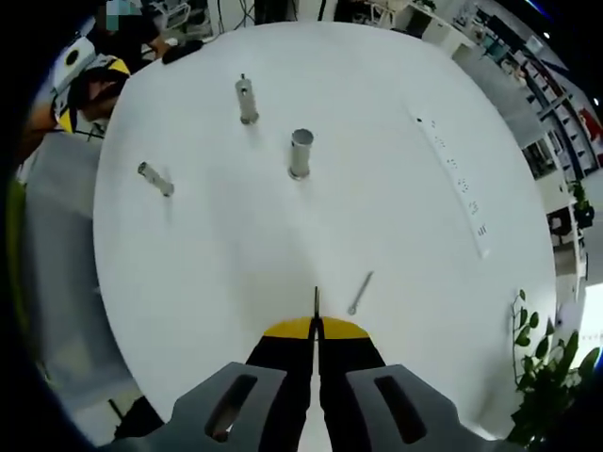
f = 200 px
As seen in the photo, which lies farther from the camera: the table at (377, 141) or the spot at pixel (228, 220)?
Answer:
table at (377, 141)
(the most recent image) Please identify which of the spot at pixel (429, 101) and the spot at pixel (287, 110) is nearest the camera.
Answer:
spot at pixel (287, 110)
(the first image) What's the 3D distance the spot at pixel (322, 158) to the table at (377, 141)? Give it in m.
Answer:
0.089
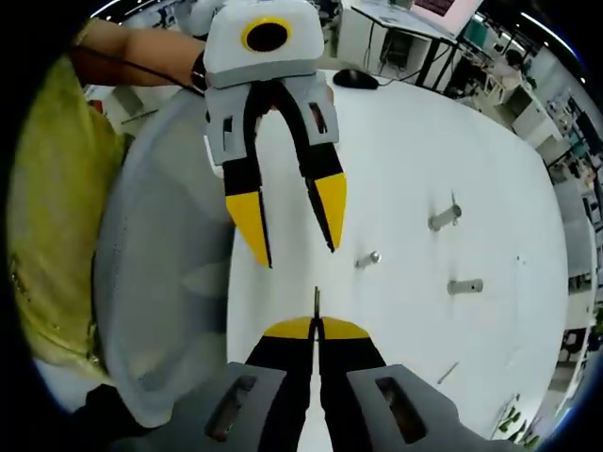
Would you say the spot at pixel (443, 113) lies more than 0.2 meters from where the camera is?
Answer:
Yes
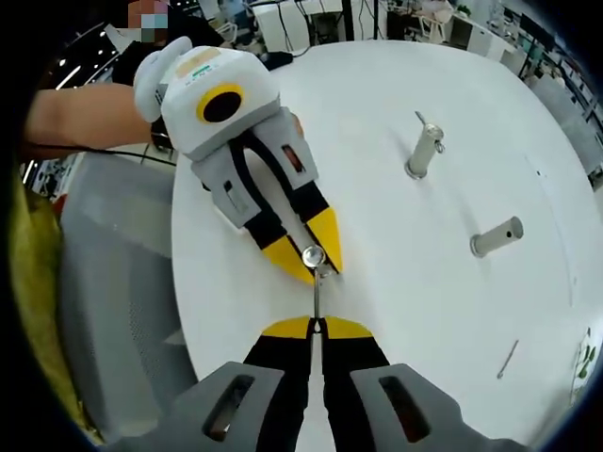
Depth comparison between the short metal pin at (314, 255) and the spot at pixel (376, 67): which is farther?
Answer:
spot at pixel (376, 67)
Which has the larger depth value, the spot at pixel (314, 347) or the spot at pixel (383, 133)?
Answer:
spot at pixel (383, 133)
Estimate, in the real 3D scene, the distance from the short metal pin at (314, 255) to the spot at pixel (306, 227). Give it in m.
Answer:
0.029
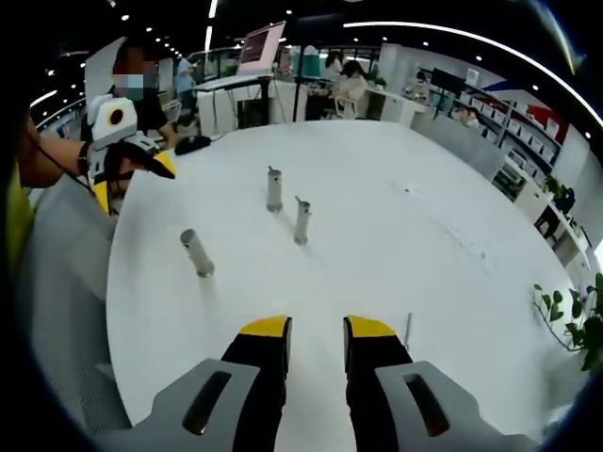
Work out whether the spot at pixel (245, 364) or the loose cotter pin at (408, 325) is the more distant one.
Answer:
loose cotter pin at (408, 325)
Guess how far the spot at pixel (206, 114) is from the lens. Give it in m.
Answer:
1.522
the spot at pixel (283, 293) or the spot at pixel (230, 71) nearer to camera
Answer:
spot at pixel (283, 293)
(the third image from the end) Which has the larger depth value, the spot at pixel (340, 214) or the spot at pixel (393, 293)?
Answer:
spot at pixel (393, 293)
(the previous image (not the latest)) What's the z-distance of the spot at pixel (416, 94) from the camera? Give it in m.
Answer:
0.229
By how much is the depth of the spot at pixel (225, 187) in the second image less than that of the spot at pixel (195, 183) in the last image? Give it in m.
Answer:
0.235
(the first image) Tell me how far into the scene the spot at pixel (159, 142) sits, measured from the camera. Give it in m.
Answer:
0.211
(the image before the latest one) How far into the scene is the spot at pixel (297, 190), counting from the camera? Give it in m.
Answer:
0.131
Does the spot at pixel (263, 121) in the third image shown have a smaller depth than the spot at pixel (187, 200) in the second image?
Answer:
Yes
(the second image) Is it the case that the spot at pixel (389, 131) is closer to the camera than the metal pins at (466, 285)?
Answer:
No
